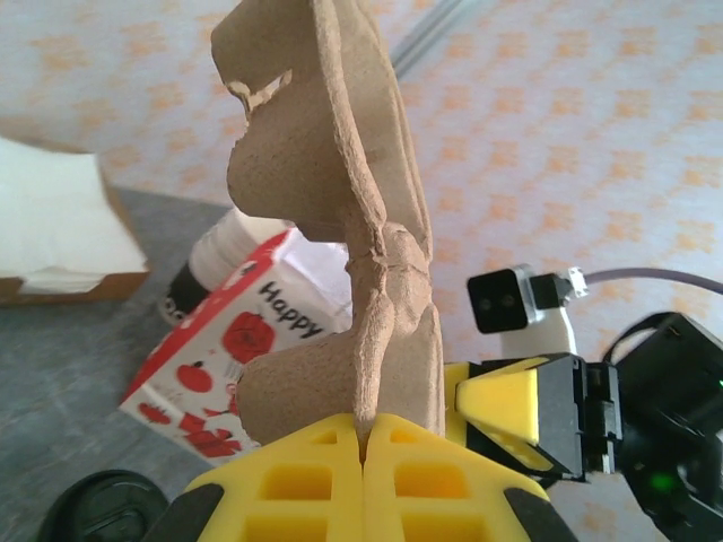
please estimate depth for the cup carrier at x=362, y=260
10.7 cm
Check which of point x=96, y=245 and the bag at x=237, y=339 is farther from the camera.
point x=96, y=245
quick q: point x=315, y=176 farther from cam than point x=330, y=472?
yes
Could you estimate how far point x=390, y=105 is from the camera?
11.6 cm
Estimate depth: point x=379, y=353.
9.3 cm
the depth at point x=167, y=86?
63.0 cm
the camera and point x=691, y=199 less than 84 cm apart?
yes
